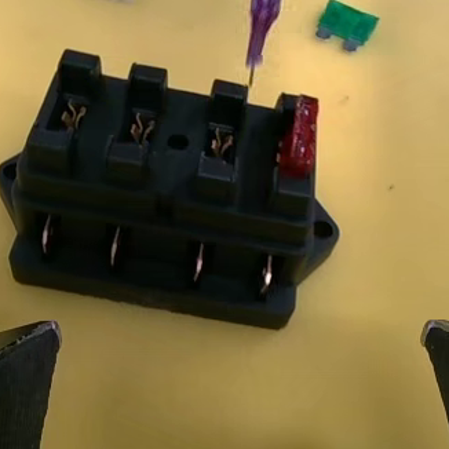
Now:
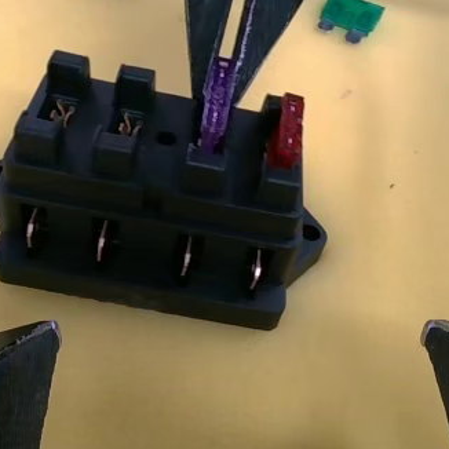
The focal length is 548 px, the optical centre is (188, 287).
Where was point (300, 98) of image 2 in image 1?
[315, 100]
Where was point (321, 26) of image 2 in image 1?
[319, 35]
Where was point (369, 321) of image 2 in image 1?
[372, 319]
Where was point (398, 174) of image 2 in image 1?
[396, 178]
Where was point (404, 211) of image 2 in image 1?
[402, 214]
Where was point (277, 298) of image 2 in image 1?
[287, 298]
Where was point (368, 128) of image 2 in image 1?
[367, 134]
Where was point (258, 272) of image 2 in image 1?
[268, 277]
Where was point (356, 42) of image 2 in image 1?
[352, 50]
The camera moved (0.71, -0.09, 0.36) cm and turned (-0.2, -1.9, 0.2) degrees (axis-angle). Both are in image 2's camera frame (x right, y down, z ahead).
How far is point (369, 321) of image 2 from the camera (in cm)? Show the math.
Match in image 1: (372, 319)
Lens distortion: small
Without the rotation = (372, 319) rotated by (0.2, 1.9, -0.2) degrees = (393, 317)
Disparity in x = 393 - 369 = 24 px
Pixels from centre = 393 - 188 = 205 px
Depth = (focal length * move right - pixels from centre * move ahead) / disparity = (548 * 0.71 - 205 * 0.36) / 24 = (389.08 - 73.8) / 24 = 315.28 / 24 = 13.1 cm
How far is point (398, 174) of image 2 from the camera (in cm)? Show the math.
Match in image 1: (396, 178)
Lens distortion: small
Without the rotation = (396, 178) rotated by (0.2, 1.9, -0.2) degrees = (417, 174)
Disparity in x = 417 - 398 = 19 px
Pixels from centre = 417 - 188 = 229 px
Depth = (focal length * move right - pixels from centre * move ahead) / disparity = (548 * 0.71 - 229 * 0.36) / 19 = (389.08 - 82.44) / 19 = 306.64 / 19 = 16.1 cm
